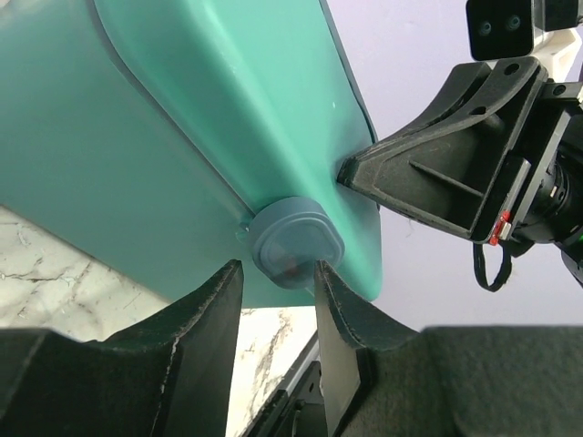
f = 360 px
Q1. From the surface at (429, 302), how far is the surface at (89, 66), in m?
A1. Close to 0.635 meters.

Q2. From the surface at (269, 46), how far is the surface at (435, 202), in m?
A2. Close to 0.118 meters.

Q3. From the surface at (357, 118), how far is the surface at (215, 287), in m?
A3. Close to 0.173 meters.

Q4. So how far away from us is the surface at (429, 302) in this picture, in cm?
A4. Maybe 62.9 centimeters.

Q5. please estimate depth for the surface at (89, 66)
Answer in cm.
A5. I'd estimate 9.8 centimeters.

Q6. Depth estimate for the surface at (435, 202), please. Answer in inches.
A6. Close to 7.4 inches.

